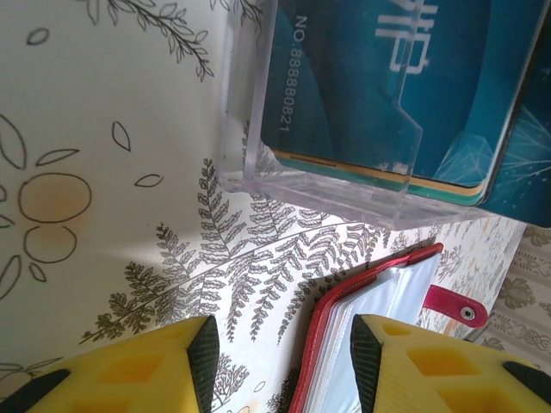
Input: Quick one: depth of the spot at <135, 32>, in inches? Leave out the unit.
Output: 2.7
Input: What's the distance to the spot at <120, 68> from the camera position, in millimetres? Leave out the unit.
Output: 69
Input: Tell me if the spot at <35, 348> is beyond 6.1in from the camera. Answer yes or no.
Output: No
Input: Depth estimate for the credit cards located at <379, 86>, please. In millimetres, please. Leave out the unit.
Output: 71
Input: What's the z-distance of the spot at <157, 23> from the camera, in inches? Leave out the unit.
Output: 2.8
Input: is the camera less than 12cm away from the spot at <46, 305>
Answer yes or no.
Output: Yes
